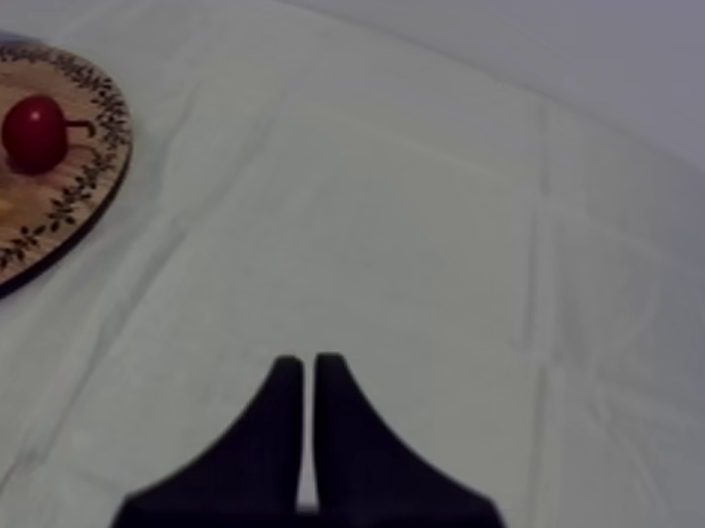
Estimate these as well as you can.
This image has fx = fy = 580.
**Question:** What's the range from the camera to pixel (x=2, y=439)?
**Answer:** 9.2 in.

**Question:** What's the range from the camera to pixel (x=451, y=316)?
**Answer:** 14.2 in.

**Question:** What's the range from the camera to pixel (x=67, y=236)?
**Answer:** 12.6 in.

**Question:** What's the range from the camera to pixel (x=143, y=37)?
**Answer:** 19.7 in.

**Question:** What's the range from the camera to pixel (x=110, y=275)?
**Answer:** 12.6 in.

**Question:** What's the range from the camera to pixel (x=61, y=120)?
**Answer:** 13.6 in.

